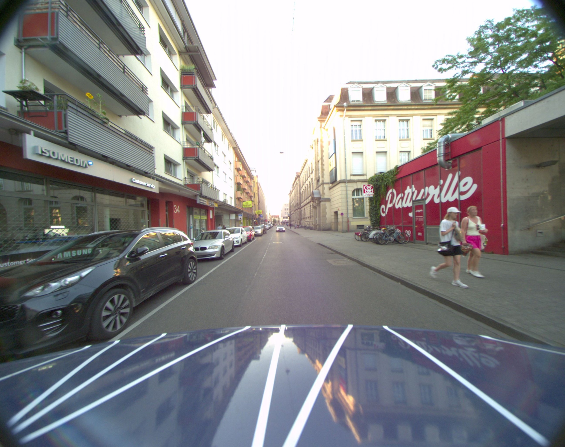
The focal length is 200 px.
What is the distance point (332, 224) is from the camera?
32.3 metres

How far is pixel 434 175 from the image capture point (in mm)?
10337

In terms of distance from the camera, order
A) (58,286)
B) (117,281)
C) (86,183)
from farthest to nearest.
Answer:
(86,183) → (117,281) → (58,286)

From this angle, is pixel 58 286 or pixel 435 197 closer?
pixel 58 286

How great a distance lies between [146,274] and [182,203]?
12.8 metres

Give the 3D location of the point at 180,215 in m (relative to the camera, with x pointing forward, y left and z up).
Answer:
(14.89, 7.76, 0.77)

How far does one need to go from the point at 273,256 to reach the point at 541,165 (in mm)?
10938

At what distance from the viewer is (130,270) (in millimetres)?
3476

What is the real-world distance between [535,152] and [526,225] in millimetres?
2587

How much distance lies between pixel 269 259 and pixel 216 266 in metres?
2.43

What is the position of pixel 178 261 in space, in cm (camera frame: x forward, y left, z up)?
(503, 267, -90)

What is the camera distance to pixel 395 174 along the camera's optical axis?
13445mm

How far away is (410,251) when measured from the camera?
32.4ft

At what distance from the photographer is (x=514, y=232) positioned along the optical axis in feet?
23.2

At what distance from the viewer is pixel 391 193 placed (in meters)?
14.3

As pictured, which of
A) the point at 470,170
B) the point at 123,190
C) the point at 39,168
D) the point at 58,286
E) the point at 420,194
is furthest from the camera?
the point at 420,194

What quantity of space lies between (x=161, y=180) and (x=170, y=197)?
1271mm

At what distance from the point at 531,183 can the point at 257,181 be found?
71.3m

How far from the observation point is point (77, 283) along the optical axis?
2.65 metres

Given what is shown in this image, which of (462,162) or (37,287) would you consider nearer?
(37,287)

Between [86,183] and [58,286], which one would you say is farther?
[86,183]

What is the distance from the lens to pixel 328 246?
1346cm

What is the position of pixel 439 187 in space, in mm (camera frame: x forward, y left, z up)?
(10082, -7907, 1942)
